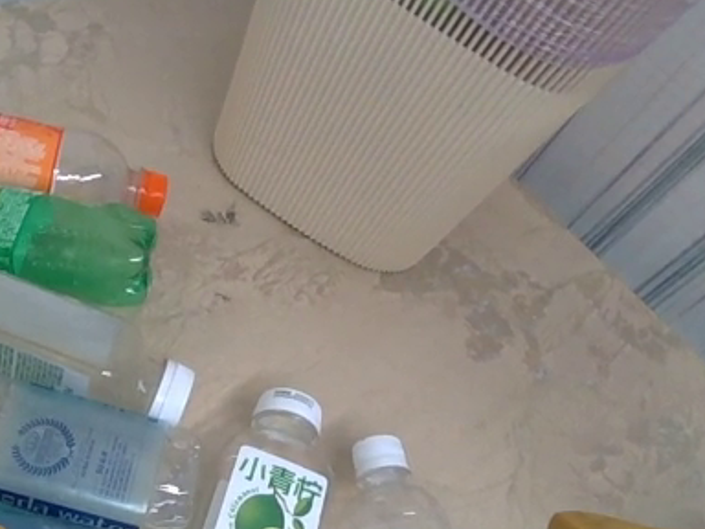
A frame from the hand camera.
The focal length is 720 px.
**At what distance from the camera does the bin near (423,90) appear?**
426 millimetres

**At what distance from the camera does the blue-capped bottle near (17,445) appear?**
315 millimetres

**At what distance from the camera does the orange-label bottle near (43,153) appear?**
420 millimetres

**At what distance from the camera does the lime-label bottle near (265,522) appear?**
360 millimetres

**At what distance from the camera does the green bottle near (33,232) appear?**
386 millimetres

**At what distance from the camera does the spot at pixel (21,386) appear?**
333 millimetres

